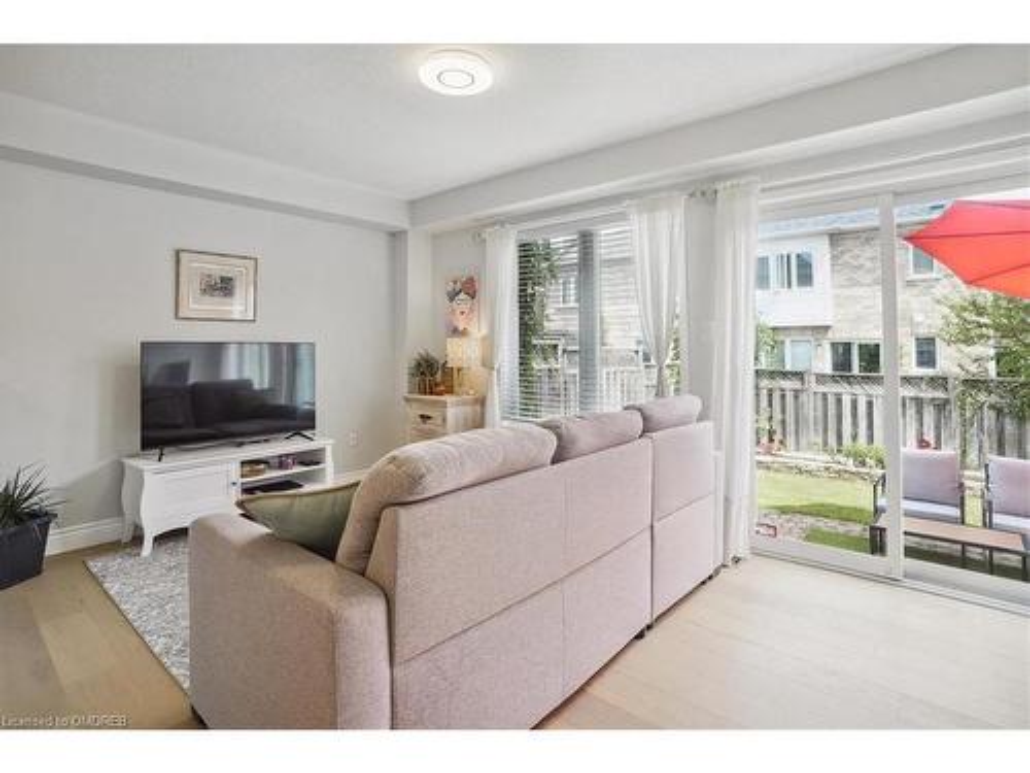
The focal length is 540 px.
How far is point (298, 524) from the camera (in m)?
1.539
